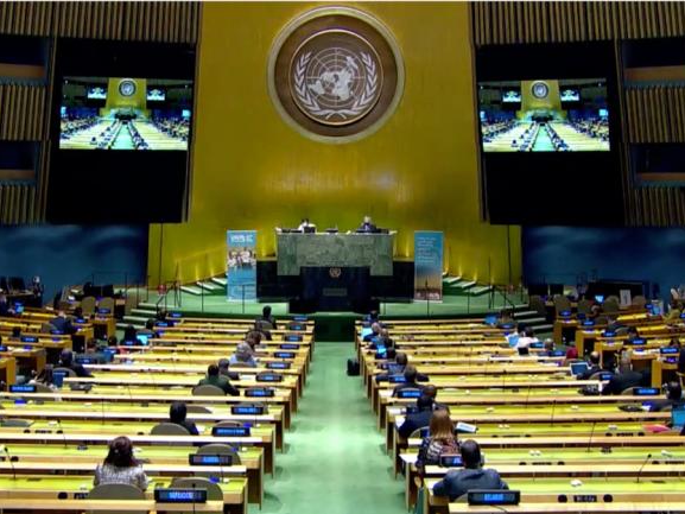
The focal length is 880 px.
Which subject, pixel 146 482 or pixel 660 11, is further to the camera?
pixel 660 11

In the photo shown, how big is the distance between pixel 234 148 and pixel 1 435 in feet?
55.1

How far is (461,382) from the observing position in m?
10.2

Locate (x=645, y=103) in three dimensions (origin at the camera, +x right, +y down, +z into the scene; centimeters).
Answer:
(751, -380, 2189)

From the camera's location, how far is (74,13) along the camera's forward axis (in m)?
21.5

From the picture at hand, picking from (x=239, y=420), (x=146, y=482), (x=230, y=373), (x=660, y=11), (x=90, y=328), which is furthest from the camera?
(x=660, y=11)

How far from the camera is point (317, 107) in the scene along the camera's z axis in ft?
76.6

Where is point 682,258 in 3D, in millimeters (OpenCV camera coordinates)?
(8746, 31, 22739)

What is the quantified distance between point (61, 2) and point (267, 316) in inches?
425

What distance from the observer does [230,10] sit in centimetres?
2315

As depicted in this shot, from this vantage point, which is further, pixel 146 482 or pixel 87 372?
pixel 87 372

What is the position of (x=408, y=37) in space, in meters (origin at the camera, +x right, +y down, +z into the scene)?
(1.76, -5.82, 23.26)

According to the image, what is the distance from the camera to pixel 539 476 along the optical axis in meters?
5.89

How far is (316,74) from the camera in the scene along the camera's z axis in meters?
23.1

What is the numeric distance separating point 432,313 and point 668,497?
45.5 feet

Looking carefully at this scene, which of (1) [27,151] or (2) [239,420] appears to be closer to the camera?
(2) [239,420]

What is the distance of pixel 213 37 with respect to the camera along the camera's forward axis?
907 inches

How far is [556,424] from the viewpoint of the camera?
802 centimetres

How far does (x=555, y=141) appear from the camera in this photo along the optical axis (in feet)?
70.0

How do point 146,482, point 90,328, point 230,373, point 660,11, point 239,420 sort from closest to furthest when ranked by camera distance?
point 146,482 → point 239,420 → point 230,373 → point 90,328 → point 660,11

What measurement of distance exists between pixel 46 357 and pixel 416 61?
43.9 feet

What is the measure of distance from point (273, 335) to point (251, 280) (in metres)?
4.43

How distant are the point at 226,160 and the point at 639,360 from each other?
1332 cm
